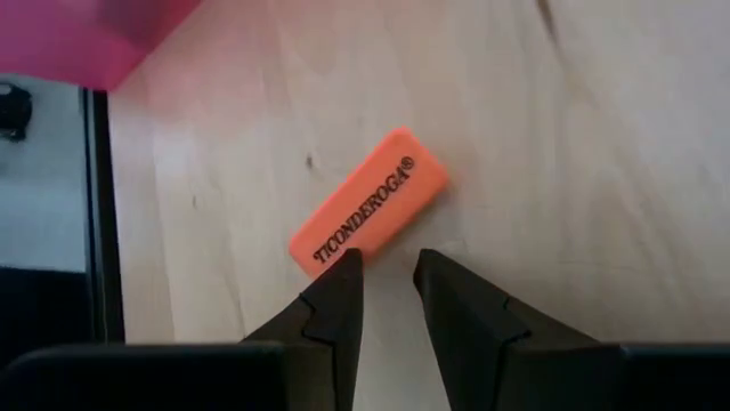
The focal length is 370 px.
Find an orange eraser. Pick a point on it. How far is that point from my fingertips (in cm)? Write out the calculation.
Where the fingertips would meet: at (399, 266), depth ≈ 10.9 cm
Orange eraser: at (367, 202), depth ≈ 9.4 cm
Ahead = object depth − fingertip depth = 9.4 − 10.9 = -1.5 cm
Right of the fingertips ≈ -1.0 cm
Down from the fingertips ≈ -1.9 cm
Straight-line distance = √(ahead² + right² + down²) = √((-1.5)² + (-1.0)² + (-1.9)²) = 2.6 cm
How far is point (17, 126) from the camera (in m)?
0.210
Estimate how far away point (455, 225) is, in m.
0.088
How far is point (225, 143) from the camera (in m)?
0.125
